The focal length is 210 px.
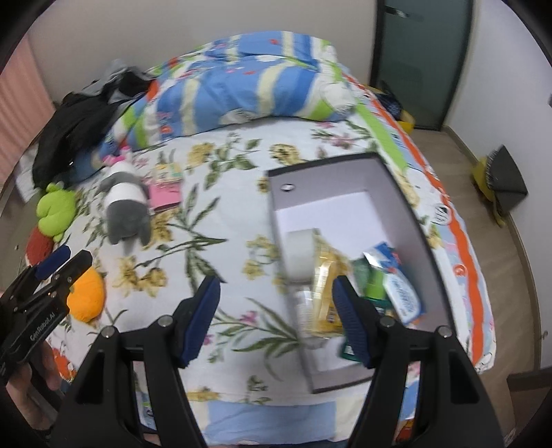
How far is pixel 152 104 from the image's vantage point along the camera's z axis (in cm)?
52.3

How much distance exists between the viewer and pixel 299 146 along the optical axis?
1.710 feet

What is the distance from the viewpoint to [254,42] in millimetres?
716

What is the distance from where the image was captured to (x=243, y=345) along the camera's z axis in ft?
0.981

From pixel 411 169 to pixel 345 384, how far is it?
0.500 metres

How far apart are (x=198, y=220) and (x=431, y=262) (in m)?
0.437

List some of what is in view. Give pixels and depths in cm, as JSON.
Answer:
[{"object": "box", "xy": [345, 193], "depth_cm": 42.0}]

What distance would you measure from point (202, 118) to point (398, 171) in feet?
1.832

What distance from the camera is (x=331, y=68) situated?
709 millimetres

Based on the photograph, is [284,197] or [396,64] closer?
[284,197]

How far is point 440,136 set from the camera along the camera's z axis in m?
1.323

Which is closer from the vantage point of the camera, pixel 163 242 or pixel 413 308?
pixel 413 308

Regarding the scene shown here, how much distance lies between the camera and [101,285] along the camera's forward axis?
35.0 centimetres

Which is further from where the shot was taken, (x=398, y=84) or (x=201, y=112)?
(x=398, y=84)

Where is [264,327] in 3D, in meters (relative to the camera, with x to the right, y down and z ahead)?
(-0.020, 0.166, 0.313)

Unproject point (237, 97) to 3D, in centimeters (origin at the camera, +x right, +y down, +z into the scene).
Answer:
(-10.8, -34.7, 50.0)

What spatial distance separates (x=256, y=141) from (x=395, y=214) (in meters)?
0.408

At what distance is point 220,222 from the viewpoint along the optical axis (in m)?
0.424
